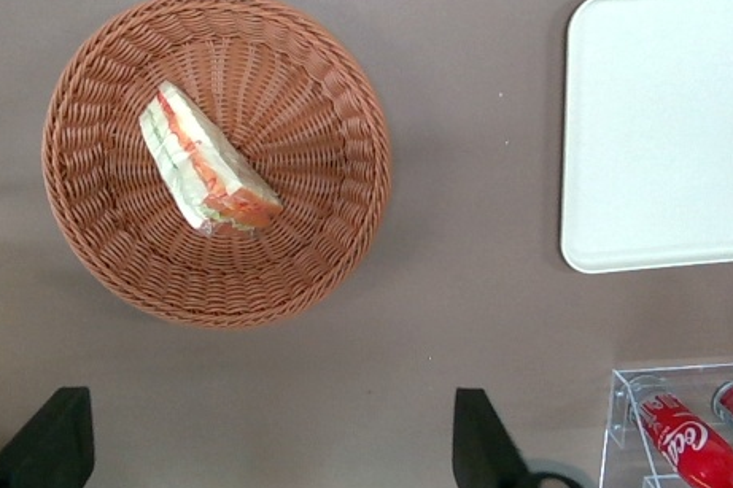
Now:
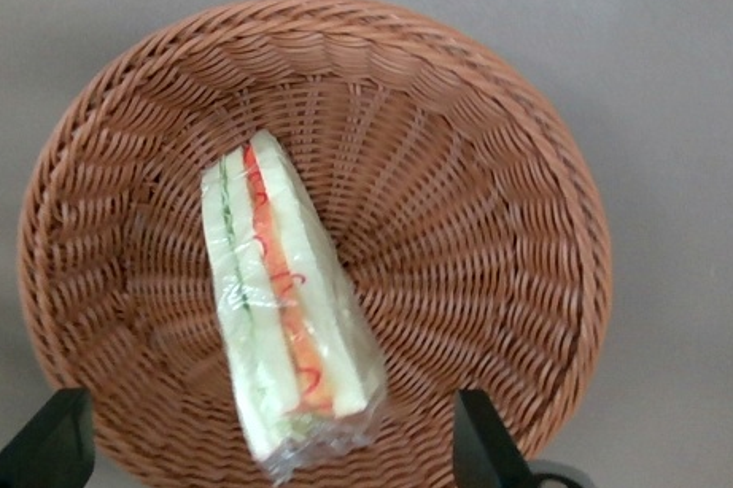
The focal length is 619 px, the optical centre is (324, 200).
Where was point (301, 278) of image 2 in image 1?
[198, 142]
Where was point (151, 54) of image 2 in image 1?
[87, 52]
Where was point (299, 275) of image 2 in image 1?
[197, 141]
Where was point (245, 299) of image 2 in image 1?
[173, 162]
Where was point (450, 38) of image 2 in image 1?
out of view
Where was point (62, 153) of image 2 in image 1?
[55, 123]
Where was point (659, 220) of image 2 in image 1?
[413, 67]
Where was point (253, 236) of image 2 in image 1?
[170, 132]
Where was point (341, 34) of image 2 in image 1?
[183, 10]
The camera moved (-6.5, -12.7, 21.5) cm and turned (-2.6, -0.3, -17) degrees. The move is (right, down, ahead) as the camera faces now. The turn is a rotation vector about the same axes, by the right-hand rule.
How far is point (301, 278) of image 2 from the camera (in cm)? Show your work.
In image 1: (198, 142)
Lens distortion: small
Corrected for the turn = (198, 142) rotated by (2.6, 0.3, 17) degrees = (227, 80)
Parallax in y = 80 − 278 = -198 px
Pixels from centre = 80 − 200 = -120 px
Depth = (focal length × move down − pixels from centre × move ahead) / parallax = (619 × (-12.7) − (-120) × 21.5) / (-198) = (-7861.3 − (-2580)) / (-198) = -5281.3 / (-198) = 26.7 cm
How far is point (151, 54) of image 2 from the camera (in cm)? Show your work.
In image 1: (87, 52)
Lens distortion: small
Corrected for the turn = (87, 52) rotated by (2.6, 0.3, 17) degrees = (146, -41)
Parallax in y = -41 − 54 = -95 px
Pixels from centre = -41 − 200 = -241 px
Depth = (focal length × move down − pixels from centre × move ahead) / parallax = (619 × (-12.7) − (-241) × 21.5) / (-95) = (-7861.3 − (-5181.5)) / (-95) = -2679.8 / (-95) = 28.2 cm
